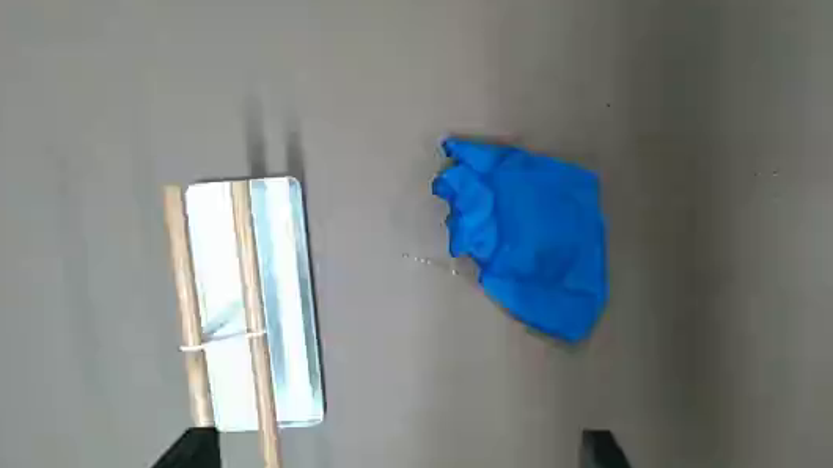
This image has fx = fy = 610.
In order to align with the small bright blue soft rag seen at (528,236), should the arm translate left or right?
Right
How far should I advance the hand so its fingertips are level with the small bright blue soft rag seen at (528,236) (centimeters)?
About 39.9 centimeters
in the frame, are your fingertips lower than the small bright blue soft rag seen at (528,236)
Yes
